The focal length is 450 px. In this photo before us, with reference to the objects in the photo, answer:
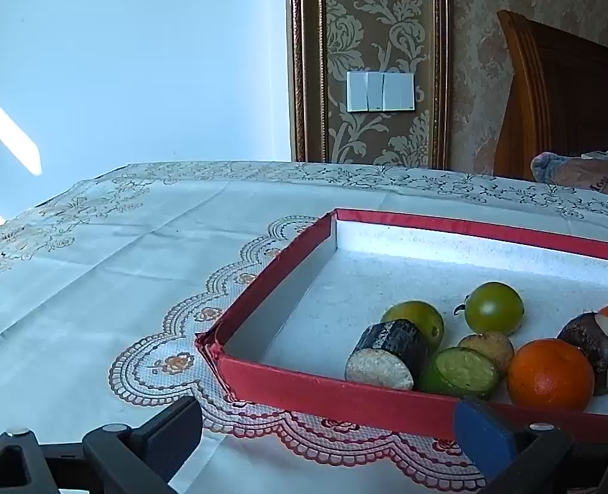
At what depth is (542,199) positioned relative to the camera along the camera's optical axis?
1.657 ft

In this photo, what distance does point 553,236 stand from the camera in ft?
0.997

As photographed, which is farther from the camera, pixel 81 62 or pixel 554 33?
pixel 554 33

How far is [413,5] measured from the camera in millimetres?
906

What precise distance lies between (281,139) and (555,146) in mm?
783

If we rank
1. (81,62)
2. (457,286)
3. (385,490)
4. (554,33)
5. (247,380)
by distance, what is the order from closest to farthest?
(385,490)
(247,380)
(457,286)
(81,62)
(554,33)

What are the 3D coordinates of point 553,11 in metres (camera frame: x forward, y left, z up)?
(1.139, -0.787, 0.797)

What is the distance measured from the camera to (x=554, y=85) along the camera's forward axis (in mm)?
1080

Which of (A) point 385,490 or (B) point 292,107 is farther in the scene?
(B) point 292,107

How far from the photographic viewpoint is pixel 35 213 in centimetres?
54.6

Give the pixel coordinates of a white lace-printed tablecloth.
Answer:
[96, 268]

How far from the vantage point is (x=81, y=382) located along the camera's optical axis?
223 mm

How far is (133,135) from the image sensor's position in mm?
847

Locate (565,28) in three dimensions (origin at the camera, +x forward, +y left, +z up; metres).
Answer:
(1.184, -0.858, 0.768)

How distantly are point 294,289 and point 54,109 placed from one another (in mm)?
748

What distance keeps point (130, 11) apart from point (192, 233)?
614mm

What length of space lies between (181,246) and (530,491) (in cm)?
36.7

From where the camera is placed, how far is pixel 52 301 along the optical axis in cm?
30.9
